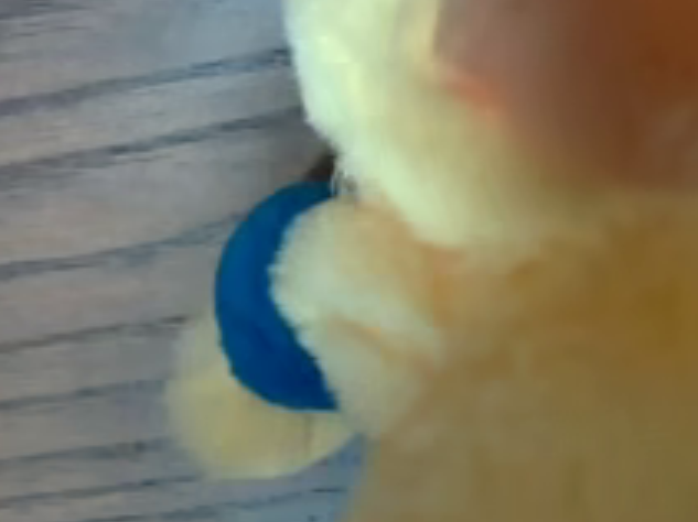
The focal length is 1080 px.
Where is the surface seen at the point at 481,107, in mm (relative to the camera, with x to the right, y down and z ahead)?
(10, -11, 77)

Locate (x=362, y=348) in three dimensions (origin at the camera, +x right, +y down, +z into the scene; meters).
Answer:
(0.001, 0.007, 0.091)

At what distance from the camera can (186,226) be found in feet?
0.445

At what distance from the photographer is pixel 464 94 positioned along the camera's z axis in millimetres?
78

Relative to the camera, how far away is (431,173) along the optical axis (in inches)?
3.26

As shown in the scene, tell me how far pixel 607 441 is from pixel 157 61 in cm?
7.7

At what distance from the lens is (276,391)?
0.340 ft

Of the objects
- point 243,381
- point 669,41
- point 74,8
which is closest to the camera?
point 669,41

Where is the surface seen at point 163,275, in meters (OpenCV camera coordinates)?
(-0.022, 0.002, 0.139)

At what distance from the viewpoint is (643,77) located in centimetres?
6.8

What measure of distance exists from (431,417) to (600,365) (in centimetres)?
1.5

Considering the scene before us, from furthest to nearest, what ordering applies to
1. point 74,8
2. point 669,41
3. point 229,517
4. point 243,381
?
point 229,517
point 74,8
point 243,381
point 669,41

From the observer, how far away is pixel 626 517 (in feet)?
0.235

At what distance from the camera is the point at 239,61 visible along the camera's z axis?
0.127 meters

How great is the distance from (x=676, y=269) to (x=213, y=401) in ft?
0.172

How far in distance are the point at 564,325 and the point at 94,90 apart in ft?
0.242

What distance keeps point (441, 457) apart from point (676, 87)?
3.2 cm

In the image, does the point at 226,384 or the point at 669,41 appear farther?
the point at 226,384

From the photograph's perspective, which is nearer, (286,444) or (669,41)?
(669,41)

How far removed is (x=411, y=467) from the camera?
83mm

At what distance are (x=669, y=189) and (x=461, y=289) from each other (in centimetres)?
1.8

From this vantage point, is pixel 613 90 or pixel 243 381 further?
pixel 243 381

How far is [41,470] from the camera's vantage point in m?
0.153
